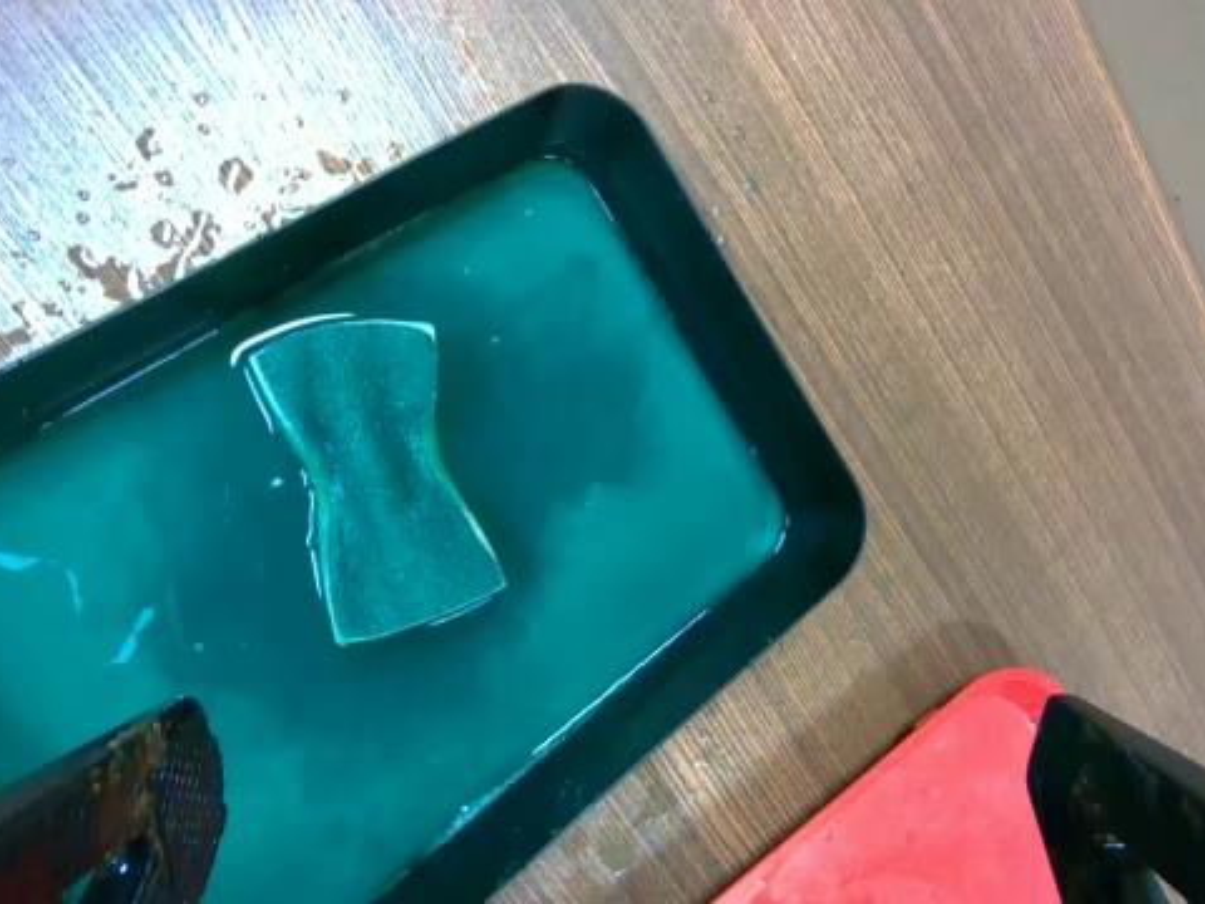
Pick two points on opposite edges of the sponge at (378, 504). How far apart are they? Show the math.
Physical span: about 9.1 cm
Endpoints: (326, 319), (413, 626)
Span in pixels = sqrt((413 - 326)^2 + (626 - 319)^2) = 319 px
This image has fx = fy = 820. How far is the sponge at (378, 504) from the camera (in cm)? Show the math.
Depth = focal length * physical span / span in pixels = 820 * 9.1 / 319 = 23.4 cm
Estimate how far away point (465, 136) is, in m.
0.24
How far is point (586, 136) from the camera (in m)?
0.28
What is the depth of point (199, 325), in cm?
23.9
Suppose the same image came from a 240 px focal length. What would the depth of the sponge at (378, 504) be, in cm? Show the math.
Depth = focal length * physical span / span in pixels = 240 * 9.1 / 319 = 6.8 cm
